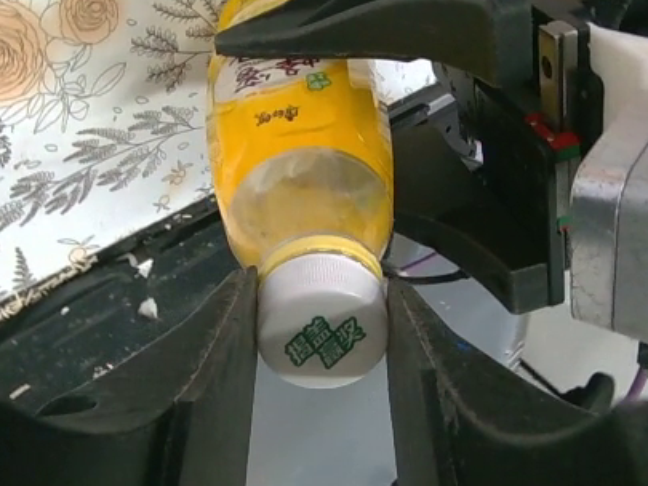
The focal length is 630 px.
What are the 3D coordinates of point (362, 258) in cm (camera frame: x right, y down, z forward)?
(0.9, 0.3, 14.3)

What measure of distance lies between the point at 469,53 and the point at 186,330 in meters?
0.100

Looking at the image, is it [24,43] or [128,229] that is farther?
[128,229]

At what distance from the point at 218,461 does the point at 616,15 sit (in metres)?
0.151

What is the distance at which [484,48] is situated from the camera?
15.0 centimetres

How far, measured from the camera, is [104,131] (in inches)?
11.33

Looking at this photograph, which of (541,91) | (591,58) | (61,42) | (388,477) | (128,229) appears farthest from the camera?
(388,477)

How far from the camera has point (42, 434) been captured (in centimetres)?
4.2

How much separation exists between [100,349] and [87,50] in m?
0.165

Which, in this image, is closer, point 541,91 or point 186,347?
point 186,347

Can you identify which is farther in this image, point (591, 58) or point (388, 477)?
point (388, 477)

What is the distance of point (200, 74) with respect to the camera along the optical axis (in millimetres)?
313

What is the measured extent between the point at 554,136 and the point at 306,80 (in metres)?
0.075

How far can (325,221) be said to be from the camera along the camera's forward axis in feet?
0.522

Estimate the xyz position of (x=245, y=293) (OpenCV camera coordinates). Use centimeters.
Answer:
(-1.6, 1.0, 13.0)

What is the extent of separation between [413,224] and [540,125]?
62mm

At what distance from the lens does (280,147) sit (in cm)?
17.3

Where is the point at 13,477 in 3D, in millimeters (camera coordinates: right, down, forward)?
(-20, 15, 41)

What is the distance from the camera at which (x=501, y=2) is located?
5.58 inches

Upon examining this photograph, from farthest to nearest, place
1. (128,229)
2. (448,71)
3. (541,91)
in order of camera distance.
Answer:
(128,229)
(448,71)
(541,91)

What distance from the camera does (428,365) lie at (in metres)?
0.091

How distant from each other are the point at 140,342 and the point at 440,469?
0.318m

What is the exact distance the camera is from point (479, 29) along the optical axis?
149 millimetres
